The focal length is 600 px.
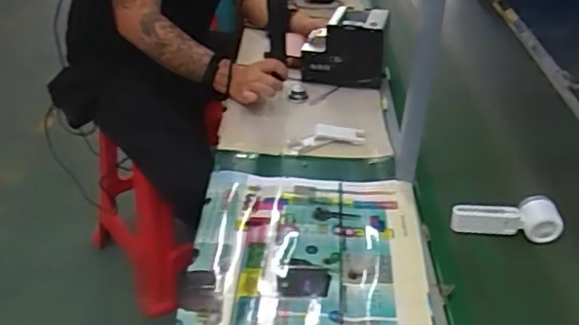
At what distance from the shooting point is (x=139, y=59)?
57.76 inches

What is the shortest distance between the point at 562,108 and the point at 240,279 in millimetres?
903

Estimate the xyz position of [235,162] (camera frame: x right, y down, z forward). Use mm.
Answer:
(-94, -1, 1069)

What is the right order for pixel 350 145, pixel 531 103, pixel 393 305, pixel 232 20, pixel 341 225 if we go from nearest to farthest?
pixel 393 305
pixel 341 225
pixel 350 145
pixel 531 103
pixel 232 20

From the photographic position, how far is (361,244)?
914 mm

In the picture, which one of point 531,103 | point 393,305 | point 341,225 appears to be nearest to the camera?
point 393,305

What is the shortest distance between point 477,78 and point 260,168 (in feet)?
2.307

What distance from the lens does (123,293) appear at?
169.6cm

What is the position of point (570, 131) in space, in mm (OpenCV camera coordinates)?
(607, -67, 1240)

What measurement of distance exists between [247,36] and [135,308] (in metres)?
0.788

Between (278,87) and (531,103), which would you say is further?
(531,103)

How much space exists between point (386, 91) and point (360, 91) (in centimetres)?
5.6

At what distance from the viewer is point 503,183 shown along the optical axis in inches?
43.37

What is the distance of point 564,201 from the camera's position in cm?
103.9

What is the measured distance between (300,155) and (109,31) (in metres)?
0.646

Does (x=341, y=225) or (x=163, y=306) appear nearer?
(x=341, y=225)

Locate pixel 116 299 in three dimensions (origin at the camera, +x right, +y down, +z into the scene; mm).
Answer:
(-470, 373, 1697)

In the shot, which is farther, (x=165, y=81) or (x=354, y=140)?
(x=165, y=81)

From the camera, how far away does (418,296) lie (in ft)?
2.707

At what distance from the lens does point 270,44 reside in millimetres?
1525

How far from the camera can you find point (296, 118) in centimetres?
120.6

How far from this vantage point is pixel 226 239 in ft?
2.957

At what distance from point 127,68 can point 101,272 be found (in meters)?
0.610
